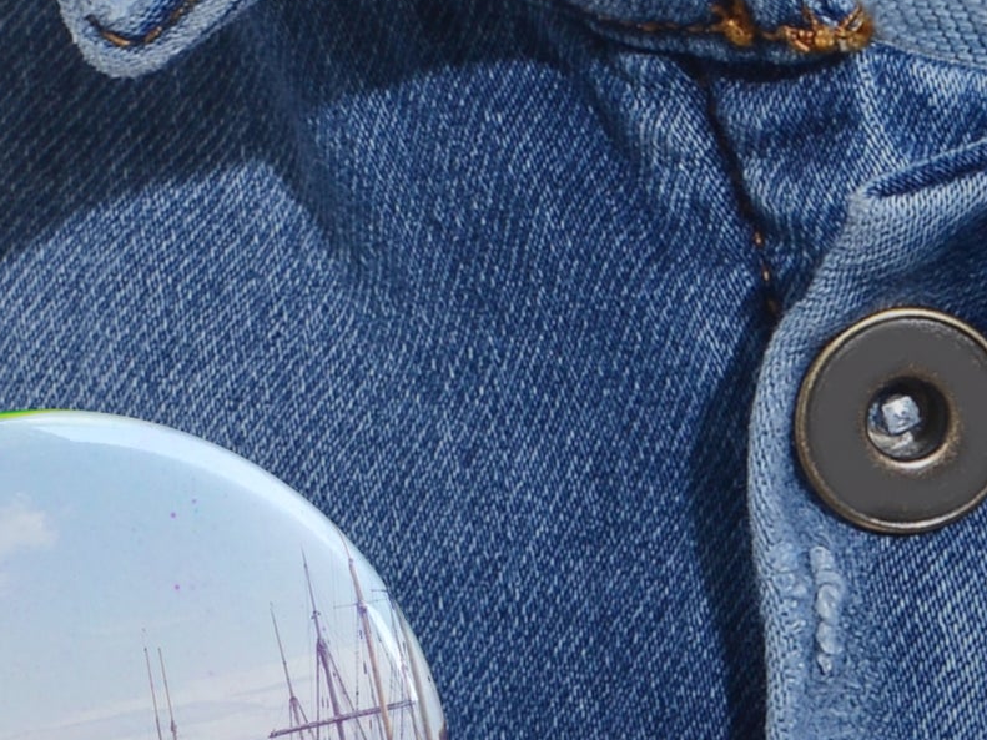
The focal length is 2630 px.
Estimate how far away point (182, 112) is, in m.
0.201
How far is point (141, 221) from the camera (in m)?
0.200
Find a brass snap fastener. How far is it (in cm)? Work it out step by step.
Location: (905, 421)
Opposite edges: (837, 513), (972, 328)
Size in the image = sqrt((972 - 837)^2 + (513 - 328)^2) = 229 px
Physical size ≈ 1.7 cm
Distance = focal length * physical size / size in the image = 2630 * 1.7 / 229 = 19.5 cm
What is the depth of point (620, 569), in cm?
20.1
